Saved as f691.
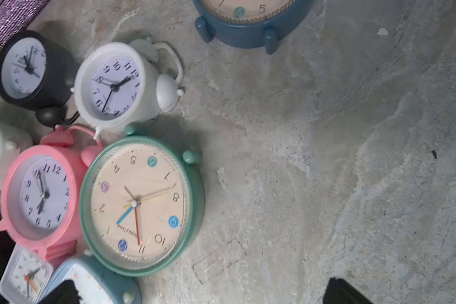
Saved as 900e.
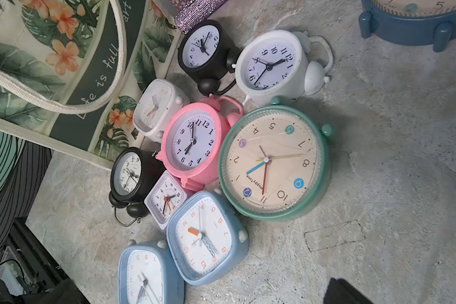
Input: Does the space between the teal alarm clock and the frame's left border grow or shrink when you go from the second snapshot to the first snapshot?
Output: shrink
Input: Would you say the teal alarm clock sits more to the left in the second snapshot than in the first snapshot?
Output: no
